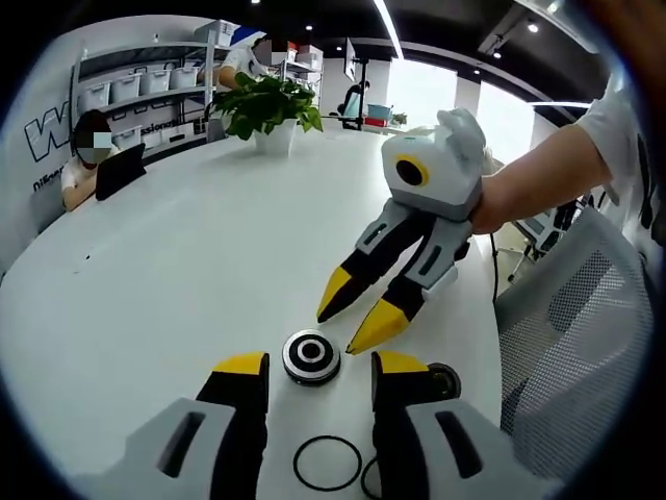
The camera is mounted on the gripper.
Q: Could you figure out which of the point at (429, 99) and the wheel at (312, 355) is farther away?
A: The point at (429, 99)
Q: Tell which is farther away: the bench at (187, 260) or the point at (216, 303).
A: The bench at (187, 260)
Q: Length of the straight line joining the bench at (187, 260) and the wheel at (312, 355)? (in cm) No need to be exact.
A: 20 centimeters
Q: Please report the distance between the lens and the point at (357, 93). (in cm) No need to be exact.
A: 155 centimeters
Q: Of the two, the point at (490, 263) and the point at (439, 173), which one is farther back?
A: The point at (490, 263)
